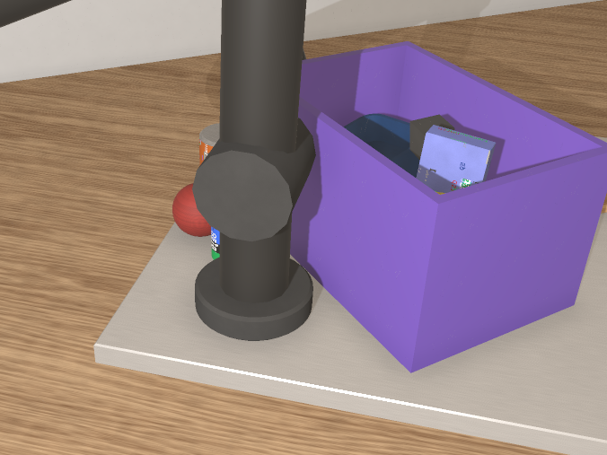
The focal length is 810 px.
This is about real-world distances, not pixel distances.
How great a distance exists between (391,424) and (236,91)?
1.146 meters

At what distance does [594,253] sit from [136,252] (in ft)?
4.694

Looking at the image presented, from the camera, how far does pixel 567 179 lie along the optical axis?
880 millimetres

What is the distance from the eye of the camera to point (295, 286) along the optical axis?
96.7 centimetres

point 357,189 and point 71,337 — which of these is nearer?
point 357,189

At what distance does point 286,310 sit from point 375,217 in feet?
0.496

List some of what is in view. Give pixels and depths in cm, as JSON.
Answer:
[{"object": "box", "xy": [453, 160], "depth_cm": 92.9}]

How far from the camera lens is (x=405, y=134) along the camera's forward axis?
3.671 feet

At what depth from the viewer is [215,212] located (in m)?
0.858

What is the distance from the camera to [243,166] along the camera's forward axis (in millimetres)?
821

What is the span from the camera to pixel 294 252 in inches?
42.30

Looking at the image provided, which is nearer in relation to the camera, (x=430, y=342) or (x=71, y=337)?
(x=430, y=342)

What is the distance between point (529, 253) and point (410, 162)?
0.217 m

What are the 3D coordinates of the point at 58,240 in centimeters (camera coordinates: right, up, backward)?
(-69.7, -3.8, -228.9)

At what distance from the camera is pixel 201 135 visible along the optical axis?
1.130 metres

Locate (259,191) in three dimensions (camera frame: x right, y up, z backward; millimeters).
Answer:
(-45, 37, -832)

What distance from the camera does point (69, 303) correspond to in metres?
2.054
